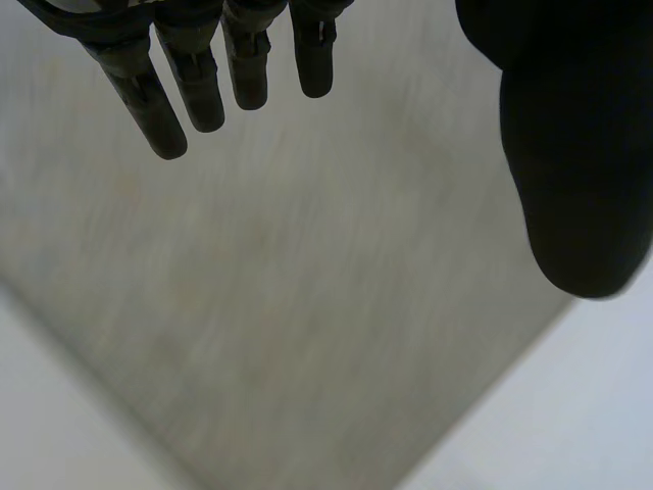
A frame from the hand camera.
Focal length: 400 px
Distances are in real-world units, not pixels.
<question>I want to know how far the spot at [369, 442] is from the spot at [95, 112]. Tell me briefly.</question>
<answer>Best guess: 62.4cm.</answer>
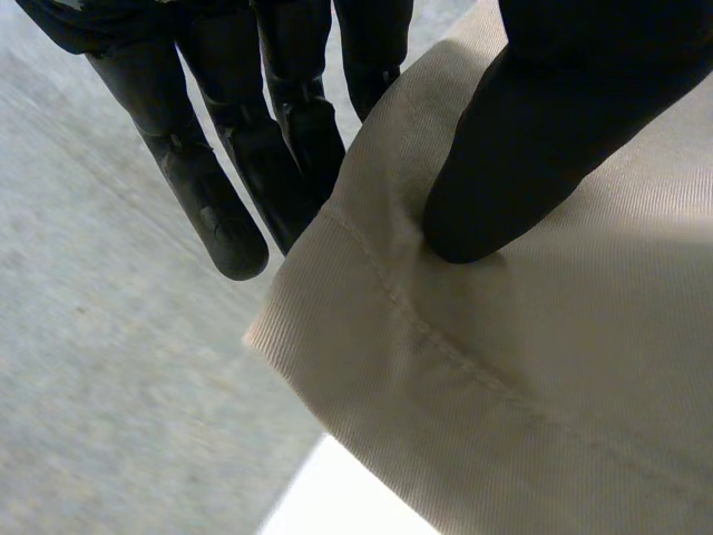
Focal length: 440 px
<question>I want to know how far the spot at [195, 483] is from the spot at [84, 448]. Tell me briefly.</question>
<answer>Best guess: 12.4cm.</answer>
